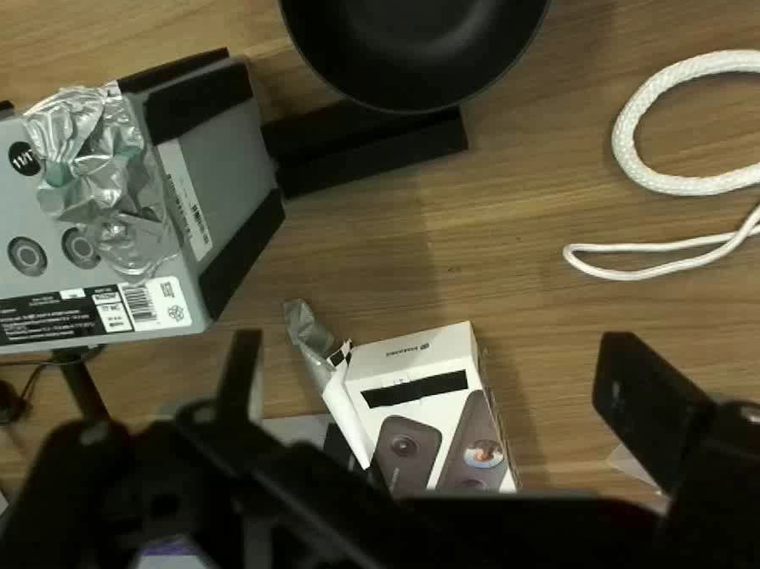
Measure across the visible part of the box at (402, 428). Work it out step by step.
Real span ~ 13.0 cm
Edges: (350, 444), (493, 401)
Span in pixels = sqrt((493 - 350)**2 + (444 - 401)**2) = 149 px
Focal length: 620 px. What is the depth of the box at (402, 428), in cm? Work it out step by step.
Depth = focal length * real span / span in pixels = 620 * 13.0 / 149 = 54.1 cm
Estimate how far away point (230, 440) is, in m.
0.11
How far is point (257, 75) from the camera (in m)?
0.50
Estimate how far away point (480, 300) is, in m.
0.55
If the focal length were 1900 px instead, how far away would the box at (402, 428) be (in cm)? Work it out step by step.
Depth = focal length * real span / span in pixels = 1900 * 13.0 / 149 = 165.8 cm
